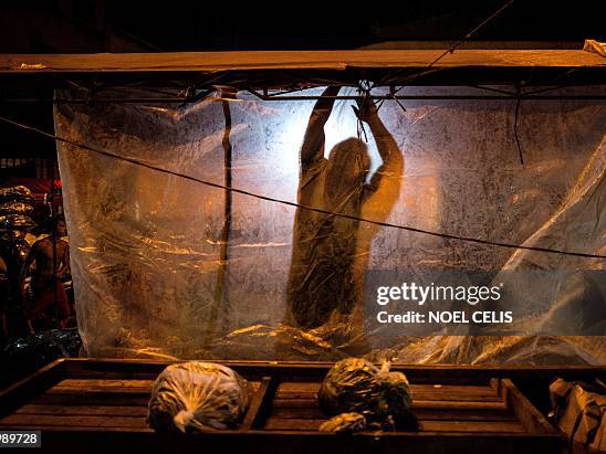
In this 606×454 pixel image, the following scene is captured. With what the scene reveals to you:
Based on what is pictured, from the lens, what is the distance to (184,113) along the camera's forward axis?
4.99 m

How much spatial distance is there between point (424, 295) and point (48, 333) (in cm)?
534

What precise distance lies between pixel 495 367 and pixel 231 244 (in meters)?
2.74

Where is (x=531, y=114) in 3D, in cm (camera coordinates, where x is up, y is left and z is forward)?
(112, -227, 478)

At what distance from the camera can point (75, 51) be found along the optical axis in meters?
17.5

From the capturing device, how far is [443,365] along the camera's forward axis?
437 cm

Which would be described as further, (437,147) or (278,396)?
(437,147)

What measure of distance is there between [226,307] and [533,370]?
9.58ft

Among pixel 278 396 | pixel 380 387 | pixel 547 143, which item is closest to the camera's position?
pixel 380 387

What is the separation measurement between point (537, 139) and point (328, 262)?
2.40 m

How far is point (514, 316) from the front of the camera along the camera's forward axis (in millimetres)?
4746

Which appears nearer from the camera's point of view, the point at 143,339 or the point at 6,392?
the point at 6,392

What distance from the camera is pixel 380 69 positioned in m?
4.07

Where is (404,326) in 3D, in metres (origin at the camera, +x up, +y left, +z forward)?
(-1.00, -1.02, 4.84)

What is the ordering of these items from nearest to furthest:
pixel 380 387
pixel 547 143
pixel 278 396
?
pixel 380 387
pixel 278 396
pixel 547 143

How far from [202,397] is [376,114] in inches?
124

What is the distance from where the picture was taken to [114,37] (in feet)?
64.6

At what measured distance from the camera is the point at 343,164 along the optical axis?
15.9 feet

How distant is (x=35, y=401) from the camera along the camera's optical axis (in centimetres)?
385

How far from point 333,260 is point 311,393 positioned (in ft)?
4.49

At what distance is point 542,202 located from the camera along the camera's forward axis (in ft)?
15.5

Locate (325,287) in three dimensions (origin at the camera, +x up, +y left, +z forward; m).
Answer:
(-0.61, -0.23, 4.88)

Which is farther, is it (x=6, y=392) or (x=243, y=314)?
(x=243, y=314)
